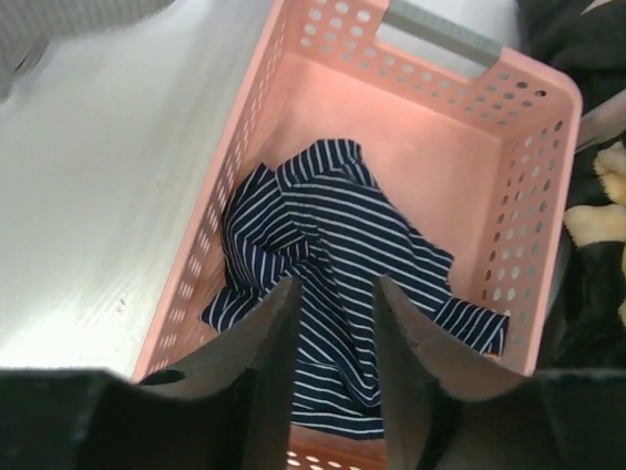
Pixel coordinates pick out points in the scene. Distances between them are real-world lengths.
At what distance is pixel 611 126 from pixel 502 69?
0.260 feet

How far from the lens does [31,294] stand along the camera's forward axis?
0.306 m

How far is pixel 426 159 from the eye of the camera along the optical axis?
0.369 m

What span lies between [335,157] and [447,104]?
123mm

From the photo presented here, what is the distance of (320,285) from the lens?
290mm

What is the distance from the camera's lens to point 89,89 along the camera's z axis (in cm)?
33.3

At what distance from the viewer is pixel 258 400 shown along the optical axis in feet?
0.244

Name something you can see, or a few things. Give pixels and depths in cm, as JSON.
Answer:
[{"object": "navy striped underwear", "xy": [338, 242], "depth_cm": 27.5}, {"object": "pink basket", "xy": [537, 87], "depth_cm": 31.2}]

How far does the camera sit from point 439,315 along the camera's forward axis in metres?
0.302

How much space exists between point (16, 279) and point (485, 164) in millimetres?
342

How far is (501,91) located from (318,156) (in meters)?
0.142

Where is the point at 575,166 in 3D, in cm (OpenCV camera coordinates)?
(18.6, -4.8, 32.8)

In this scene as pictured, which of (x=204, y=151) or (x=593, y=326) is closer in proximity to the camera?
(x=593, y=326)

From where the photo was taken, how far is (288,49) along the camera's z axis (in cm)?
35.3

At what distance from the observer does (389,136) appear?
366 mm

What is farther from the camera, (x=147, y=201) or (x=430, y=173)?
(x=430, y=173)

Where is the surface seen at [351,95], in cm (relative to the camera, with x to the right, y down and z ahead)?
(3.0, -10.7, 36.5)

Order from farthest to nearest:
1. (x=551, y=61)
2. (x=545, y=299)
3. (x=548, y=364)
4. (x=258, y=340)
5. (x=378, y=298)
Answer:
(x=551, y=61), (x=548, y=364), (x=545, y=299), (x=378, y=298), (x=258, y=340)
